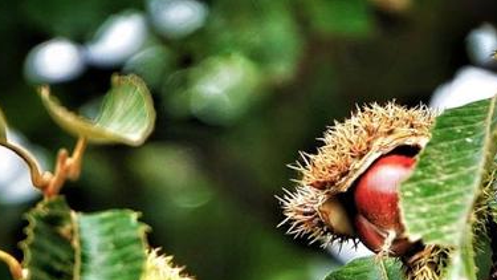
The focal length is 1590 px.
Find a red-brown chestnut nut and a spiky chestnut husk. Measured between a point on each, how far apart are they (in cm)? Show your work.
Red-brown chestnut nut: at (382, 205), depth ≈ 48.7 cm
Spiky chestnut husk: at (342, 173), depth ≈ 50.5 cm
Difference across the image ≈ 1.6 cm
Depth difference = 50.5 − 48.7 = 1.8 cm
Total distance = √(difference across the image² + depth difference²) = √(1.6² + 1.8²) = 2.4 cm
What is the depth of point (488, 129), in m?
0.435
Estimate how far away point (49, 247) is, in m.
0.389
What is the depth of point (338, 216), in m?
0.507
